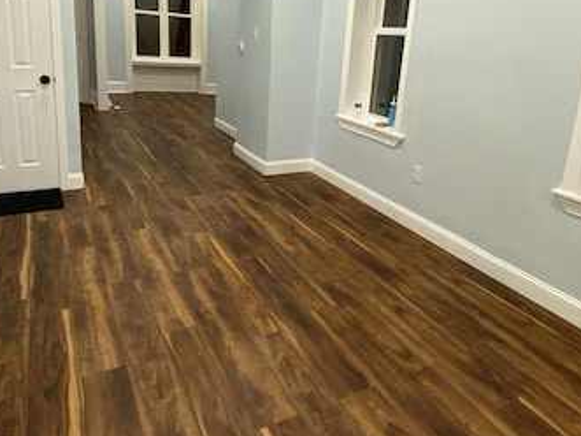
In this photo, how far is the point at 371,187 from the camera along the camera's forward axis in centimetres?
382

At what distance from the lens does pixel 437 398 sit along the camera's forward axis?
195cm

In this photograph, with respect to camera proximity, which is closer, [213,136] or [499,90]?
[499,90]

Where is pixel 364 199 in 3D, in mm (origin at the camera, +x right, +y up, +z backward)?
(637, 185, -3897)

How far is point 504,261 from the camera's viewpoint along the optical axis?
9.00ft

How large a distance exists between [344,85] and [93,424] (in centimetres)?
312

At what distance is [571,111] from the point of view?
2.22 metres

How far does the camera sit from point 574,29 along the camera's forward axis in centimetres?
211

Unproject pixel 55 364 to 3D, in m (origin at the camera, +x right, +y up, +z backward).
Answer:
(-0.94, -0.57, -2.03)

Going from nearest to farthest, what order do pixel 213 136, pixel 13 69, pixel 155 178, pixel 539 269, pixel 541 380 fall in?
pixel 541 380 → pixel 539 269 → pixel 13 69 → pixel 155 178 → pixel 213 136

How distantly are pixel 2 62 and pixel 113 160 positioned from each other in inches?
59.4

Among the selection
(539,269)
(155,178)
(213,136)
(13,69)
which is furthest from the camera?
(213,136)

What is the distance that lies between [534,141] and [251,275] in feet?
5.75

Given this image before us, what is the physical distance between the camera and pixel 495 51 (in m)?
2.53

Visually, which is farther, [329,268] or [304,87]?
[304,87]

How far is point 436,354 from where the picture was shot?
7.17 feet

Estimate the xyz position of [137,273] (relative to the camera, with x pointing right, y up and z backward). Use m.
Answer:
(-0.85, -0.28, -2.73)

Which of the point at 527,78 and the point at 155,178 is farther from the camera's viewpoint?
the point at 155,178

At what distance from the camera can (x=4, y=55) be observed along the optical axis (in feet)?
10.8

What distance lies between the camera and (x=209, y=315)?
238cm

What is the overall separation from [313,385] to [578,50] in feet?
6.60

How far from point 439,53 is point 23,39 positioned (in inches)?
118

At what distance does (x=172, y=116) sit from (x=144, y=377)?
5.35 m
